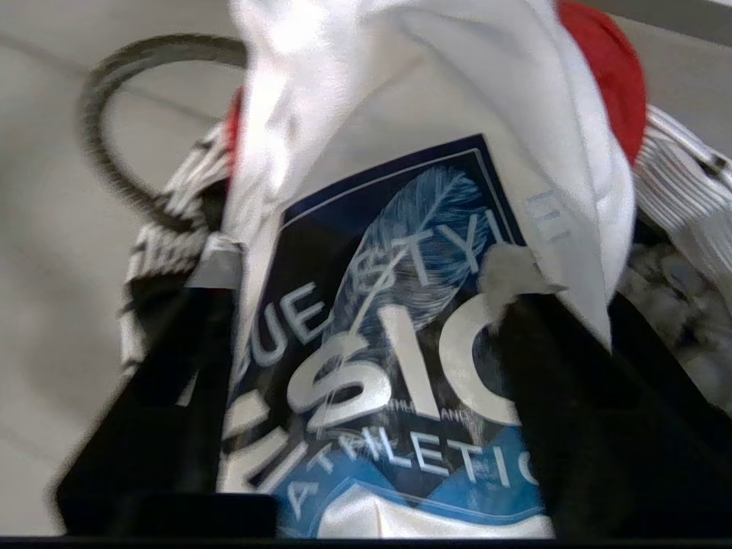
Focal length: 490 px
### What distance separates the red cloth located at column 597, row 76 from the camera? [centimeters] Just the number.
18.5

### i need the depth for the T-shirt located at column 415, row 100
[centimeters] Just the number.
14.2

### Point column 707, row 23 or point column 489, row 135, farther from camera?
point column 707, row 23

